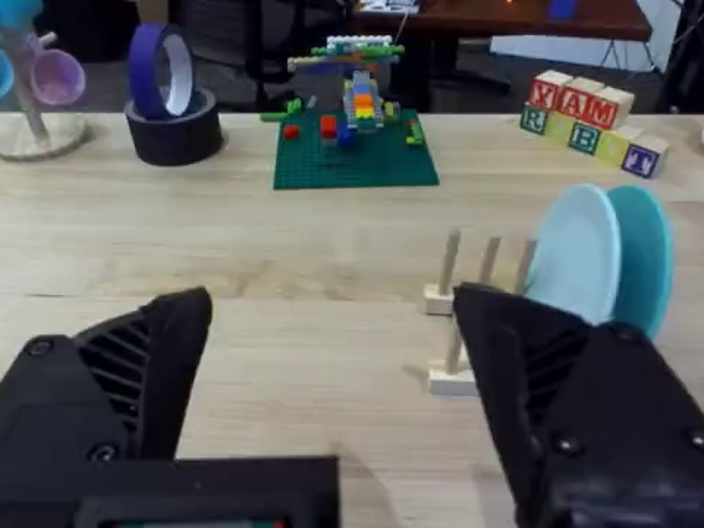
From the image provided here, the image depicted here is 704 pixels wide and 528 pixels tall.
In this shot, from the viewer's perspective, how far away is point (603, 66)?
2899 mm

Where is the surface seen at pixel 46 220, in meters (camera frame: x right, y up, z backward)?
(-0.278, 0.039, -0.475)

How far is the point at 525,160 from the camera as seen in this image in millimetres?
558

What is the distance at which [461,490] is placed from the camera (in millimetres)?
294

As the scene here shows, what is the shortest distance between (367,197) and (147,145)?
0.230 metres

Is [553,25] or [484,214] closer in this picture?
[484,214]

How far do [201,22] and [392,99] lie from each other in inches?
35.30

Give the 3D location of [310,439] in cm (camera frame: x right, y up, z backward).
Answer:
(-2.5, -10.3, -31.6)

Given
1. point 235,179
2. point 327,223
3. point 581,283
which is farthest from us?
point 235,179

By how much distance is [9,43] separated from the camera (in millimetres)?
500

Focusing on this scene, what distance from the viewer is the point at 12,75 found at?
0.517m

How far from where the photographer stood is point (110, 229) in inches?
18.30

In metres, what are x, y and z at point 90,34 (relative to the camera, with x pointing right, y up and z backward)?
(-1.444, 1.268, -2.878)

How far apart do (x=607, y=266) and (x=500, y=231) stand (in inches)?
7.52

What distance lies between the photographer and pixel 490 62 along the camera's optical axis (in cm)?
288.4

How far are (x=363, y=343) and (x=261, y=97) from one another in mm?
1917

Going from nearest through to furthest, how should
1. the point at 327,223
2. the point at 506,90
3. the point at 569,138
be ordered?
the point at 327,223 → the point at 569,138 → the point at 506,90

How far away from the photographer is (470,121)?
624 mm

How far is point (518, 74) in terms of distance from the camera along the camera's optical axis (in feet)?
9.030

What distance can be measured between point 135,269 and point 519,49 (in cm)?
301.5

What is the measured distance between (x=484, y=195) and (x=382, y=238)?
11.8 centimetres

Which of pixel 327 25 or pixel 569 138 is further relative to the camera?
pixel 327 25
